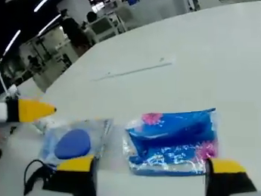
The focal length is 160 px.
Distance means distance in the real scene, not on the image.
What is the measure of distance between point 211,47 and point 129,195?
1.331 ft

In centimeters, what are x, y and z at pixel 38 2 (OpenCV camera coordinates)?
(-309.0, -299.5, 380.5)

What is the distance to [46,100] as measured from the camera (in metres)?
0.70

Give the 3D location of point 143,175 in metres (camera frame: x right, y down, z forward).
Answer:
(0.016, 0.112, 0.209)

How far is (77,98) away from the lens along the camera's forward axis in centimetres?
52.4

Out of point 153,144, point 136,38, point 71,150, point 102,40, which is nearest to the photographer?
point 153,144

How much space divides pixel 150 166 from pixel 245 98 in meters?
0.19

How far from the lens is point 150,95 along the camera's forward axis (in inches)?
13.84

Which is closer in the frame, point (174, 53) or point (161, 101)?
point (161, 101)

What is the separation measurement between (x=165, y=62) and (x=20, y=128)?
70.3 centimetres

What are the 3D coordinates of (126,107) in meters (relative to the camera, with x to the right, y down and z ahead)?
(-0.009, 0.020, 0.356)

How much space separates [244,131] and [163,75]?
24.8 centimetres

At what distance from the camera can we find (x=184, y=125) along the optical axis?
0.645 ft

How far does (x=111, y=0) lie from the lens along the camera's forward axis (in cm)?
323.8

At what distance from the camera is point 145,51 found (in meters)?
0.58

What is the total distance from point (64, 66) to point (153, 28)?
14.587ft

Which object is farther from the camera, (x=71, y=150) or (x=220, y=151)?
(x=71, y=150)

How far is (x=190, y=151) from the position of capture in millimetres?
195

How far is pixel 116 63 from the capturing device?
60.8cm

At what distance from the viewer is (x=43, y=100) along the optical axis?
0.73m

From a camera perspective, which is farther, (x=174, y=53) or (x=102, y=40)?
(x=102, y=40)

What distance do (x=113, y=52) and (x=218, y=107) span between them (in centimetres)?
61.6

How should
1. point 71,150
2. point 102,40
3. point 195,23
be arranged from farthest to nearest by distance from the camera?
point 102,40, point 195,23, point 71,150
